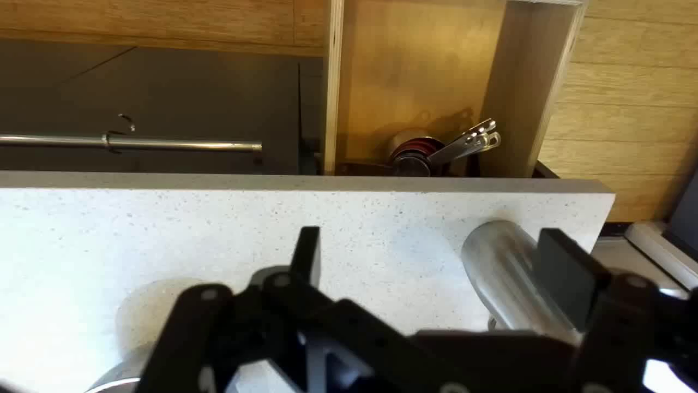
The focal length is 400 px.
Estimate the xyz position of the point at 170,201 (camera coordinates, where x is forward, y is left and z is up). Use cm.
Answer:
(39.0, 17.6, -0.4)

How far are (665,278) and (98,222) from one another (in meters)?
1.726

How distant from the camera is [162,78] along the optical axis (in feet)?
2.041

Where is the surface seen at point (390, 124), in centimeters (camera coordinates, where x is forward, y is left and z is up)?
(53.7, -5.1, 9.9)

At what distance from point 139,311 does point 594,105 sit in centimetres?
140.3

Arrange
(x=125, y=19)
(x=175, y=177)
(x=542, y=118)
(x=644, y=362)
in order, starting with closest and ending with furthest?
1. (x=644, y=362)
2. (x=175, y=177)
3. (x=542, y=118)
4. (x=125, y=19)

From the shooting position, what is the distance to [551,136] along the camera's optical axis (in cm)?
135.0

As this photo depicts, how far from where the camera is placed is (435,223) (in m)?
0.445

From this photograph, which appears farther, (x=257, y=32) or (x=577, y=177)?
(x=577, y=177)

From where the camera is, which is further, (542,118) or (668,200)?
(668,200)

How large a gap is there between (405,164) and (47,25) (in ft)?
3.693

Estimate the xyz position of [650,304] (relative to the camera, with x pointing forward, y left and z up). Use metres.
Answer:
(0.105, -0.078, -0.028)

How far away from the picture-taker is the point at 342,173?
52.7 cm

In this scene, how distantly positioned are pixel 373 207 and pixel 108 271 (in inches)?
11.34

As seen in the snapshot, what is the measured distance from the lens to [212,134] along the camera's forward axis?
0.470 metres

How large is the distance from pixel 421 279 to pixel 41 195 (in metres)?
0.402

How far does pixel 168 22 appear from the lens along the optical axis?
3.578 ft

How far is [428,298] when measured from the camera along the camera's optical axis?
1.655ft

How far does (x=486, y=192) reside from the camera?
0.434 m

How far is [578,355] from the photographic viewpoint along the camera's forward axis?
0.077 m

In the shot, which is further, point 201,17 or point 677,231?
point 677,231

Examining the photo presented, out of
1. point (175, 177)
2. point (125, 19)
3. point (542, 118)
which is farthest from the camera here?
point (125, 19)

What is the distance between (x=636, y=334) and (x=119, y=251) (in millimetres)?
443
